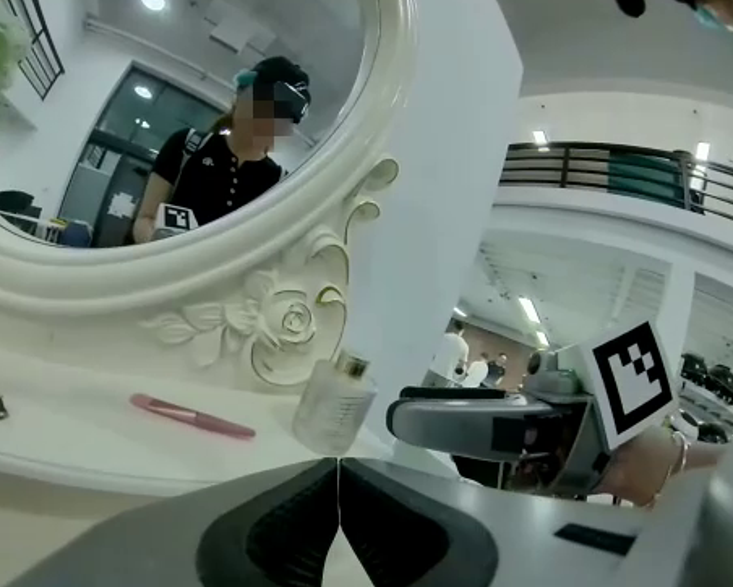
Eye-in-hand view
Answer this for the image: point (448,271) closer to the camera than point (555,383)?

no

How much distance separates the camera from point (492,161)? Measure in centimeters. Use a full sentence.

Measured from the camera, point (492,161) is 58.7 cm away.

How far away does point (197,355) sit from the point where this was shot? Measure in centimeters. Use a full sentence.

The camera sees point (197,355) at a depth of 19.6 cm.

